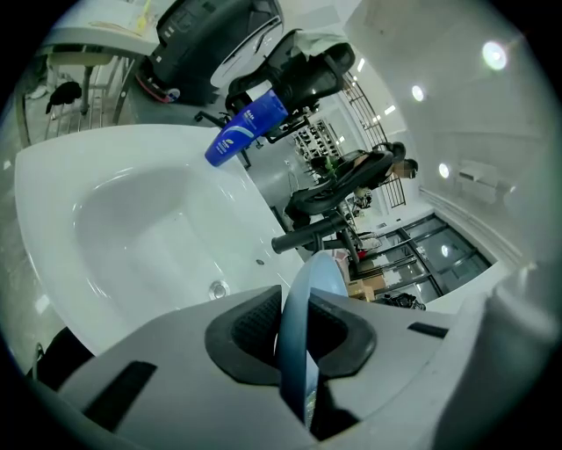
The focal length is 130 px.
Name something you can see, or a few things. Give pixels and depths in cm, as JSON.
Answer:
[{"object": "plate", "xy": [302, 302], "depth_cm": 8.9}]

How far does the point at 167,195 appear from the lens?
0.19m

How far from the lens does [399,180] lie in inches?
167.42

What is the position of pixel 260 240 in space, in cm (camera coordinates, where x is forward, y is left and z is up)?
(31.0, 5.6, -3.9)

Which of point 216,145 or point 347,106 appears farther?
point 347,106

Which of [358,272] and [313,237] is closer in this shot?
[313,237]

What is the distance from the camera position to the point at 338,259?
2.637 feet

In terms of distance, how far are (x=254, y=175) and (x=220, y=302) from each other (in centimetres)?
145.2

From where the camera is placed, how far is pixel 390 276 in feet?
10.94

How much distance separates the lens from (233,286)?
0.986 feet

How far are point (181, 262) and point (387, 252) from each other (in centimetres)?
553.4

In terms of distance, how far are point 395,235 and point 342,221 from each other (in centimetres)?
586.2

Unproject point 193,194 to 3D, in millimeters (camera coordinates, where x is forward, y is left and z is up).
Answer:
(231, 179, 58)

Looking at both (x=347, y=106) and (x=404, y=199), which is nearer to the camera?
(x=347, y=106)

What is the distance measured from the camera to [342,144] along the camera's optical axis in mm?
4424

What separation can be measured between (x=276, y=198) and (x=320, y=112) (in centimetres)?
464.0

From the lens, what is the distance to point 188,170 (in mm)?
203

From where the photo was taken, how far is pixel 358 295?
279.0 cm
